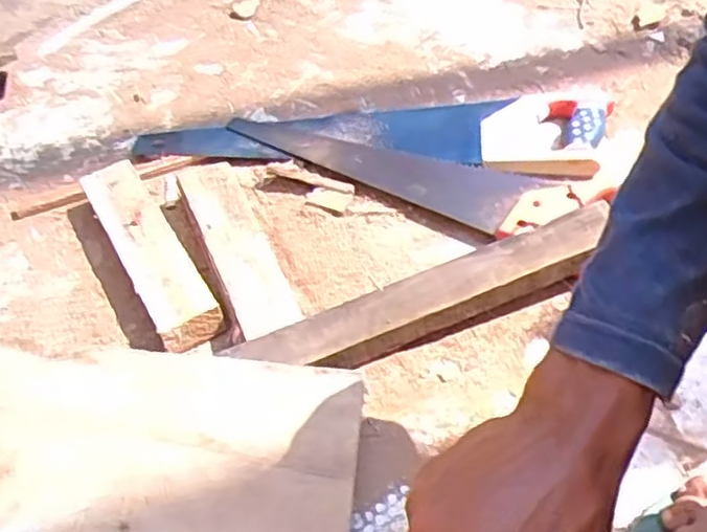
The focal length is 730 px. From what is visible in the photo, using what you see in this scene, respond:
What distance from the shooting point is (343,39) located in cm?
99.6

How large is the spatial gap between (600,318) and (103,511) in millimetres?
401

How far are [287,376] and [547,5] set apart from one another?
71.2 centimetres

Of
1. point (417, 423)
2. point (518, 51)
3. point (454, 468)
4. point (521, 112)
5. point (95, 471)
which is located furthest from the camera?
point (518, 51)

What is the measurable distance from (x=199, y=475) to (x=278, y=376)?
0.308 ft

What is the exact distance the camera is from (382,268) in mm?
721

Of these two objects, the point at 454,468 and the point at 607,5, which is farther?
the point at 607,5

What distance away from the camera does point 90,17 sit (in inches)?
42.13

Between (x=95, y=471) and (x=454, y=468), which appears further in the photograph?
(x=95, y=471)

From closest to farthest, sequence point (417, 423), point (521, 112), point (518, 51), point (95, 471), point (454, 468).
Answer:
point (454, 468) → point (95, 471) → point (417, 423) → point (521, 112) → point (518, 51)

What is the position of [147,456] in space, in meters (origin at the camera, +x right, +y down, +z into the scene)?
(-0.156, 0.144, 0.554)

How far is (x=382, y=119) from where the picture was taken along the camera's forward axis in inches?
34.00

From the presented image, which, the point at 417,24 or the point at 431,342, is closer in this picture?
the point at 431,342

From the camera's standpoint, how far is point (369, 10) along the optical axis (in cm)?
102.1

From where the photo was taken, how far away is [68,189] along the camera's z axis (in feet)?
2.675

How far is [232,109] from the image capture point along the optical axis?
914 millimetres

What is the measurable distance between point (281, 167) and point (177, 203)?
121mm

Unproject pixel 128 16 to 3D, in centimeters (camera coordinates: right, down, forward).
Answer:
(-33.1, -36.6, 107.3)

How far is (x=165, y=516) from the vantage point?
0.536 meters

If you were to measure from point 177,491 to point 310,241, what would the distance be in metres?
0.296

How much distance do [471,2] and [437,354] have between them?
60.8 cm

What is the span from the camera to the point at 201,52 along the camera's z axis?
3.249 feet

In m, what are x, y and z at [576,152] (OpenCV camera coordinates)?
(0.243, -0.124, 0.796)
